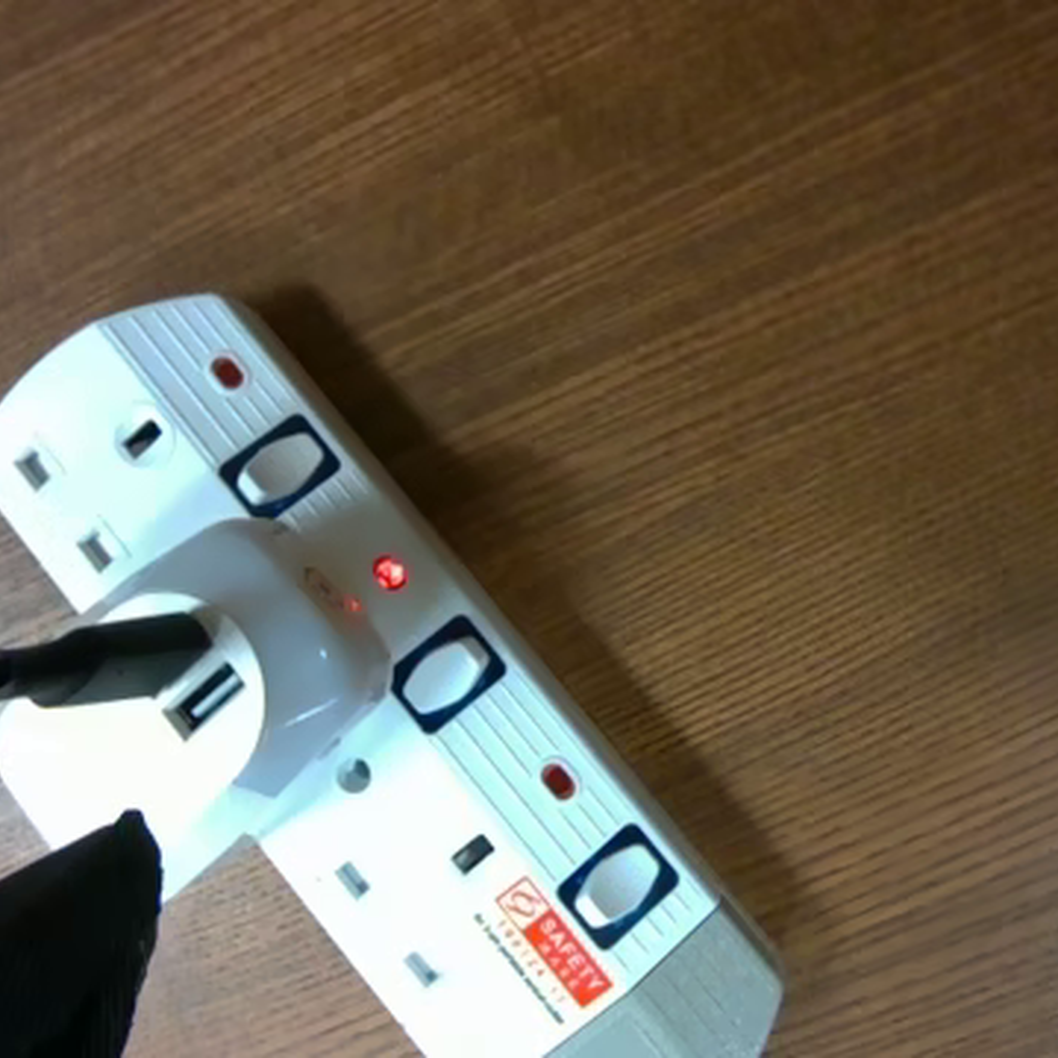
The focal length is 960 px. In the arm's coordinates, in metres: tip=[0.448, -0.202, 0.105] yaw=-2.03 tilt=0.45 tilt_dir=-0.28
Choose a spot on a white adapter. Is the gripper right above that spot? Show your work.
White adapter: at (368, 739)
Going straight down, the gripper lands at: (663, 690)
Error right in the image ≈ -0.058 m
Error up in the image ≈ -0.007 m
Image right, in the arm's axes = (cos(yaw), sin(yaw)) = (cos(-2.03), sin(-2.03)) = (-0.443, -0.896)
Image up, in the arm's axes = (-sin(yaw), cos(yaw)) = (0.896, -0.443)
Move = error right * image right + error up * image up = -0.058 * (-0.443, -0.896) + (-0.007) * (0.896, -0.443) = (0.019, 0.055) m
New position = tip + move = (0.448, -0.202) + (0.019, 0.055) = (0.467, -0.147) m
Distance to move = sqrt(0.019^2 + 0.055^2) = 0.058 m
Lined up (within 0.02 m)? 0.058 >= 0.02, so no
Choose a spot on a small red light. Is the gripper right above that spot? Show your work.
Small red light: at (556, 777)
Going straight down, the gripper lands at: (663, 690)
Error right in the image ≈ -0.021 m
Error up in the image ≈ -0.015 m
Image right, in the arm's axes = (cos(yaw), sin(yaw)) = (cos(-2.03), sin(-2.03)) = (-0.443, -0.896)
Image up, in the arm's axes = (-sin(yaw), cos(yaw)) = (0.896, -0.443)
Move = error right * image right + error up * image up = -0.021 * (-0.443, -0.896) + (-0.015) * (0.896, -0.443) = (-0.004, 0.025) m
New position = tip + move = (0.448, -0.202) + (-0.004, 0.025) = (0.444, -0.177) m
Distance to move = sqrt((-0.004)^2 + 0.025^2) = 0.025 m
Lined up (within 0.02 m)? 0.025 >= 0.02, so no
